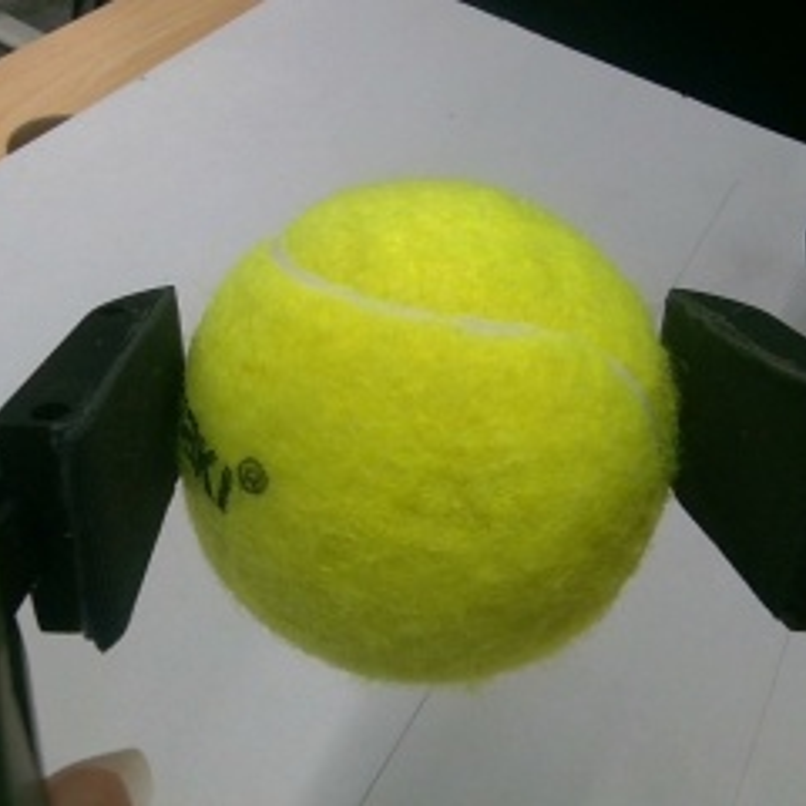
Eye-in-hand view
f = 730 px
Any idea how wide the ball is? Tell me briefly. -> It's about 2.1 inches across.
